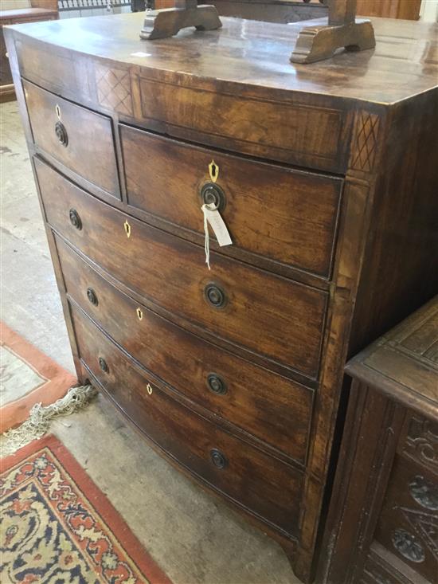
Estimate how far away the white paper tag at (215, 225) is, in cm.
79.3
